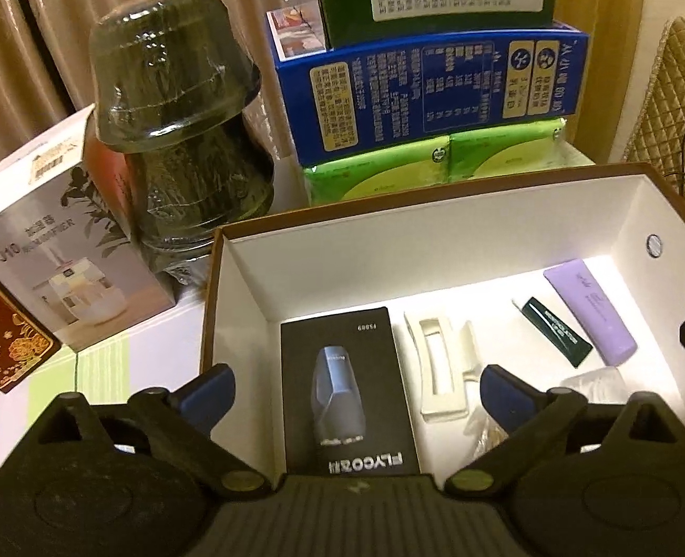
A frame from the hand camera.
Compute the depth of point (623, 397) in camera coordinates.
Answer:
223 millimetres.
Ranking point (339, 180) and the white clip at (437, 365) by distance from the camera, which comes out farther?
Answer:
I think point (339, 180).
Depth to the black carton at (348, 391), please.
Answer:
I'd estimate 244 millimetres.
Depth to point (605, 299), please.
Answer:
Approximately 286 millimetres.
Kindly provide the distance between the white clip at (437, 365) and the black carton at (348, 391).
Answer:
Around 71 millimetres.
